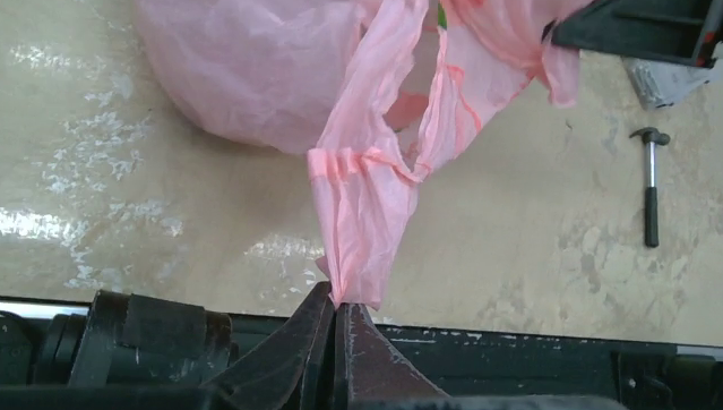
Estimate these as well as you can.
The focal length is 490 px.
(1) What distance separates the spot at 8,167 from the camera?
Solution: 32.8 cm.
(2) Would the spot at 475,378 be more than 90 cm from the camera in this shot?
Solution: No.
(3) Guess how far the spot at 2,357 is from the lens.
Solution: 30.2 cm.
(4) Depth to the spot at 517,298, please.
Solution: 51.6 cm.
